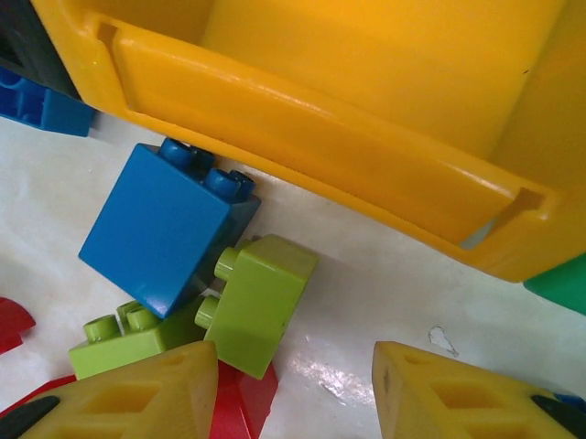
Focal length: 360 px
The orange bin at (302, 119), as compared with the blue brick at (165, 229), is found further to the right in the image.
the on-screen vertical direction for getting the orange bin at (302, 119) to the blue brick at (165, 229) is down
